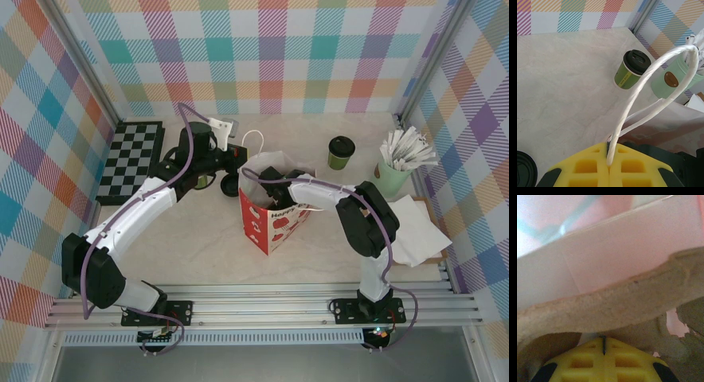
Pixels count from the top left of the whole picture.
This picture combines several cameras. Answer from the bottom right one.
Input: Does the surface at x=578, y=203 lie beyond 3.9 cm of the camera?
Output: Yes
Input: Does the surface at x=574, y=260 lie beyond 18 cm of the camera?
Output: No
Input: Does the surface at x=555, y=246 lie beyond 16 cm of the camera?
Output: No
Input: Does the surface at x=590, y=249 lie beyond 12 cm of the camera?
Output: No
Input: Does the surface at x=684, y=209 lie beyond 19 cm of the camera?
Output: No
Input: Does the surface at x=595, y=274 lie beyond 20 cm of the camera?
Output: No
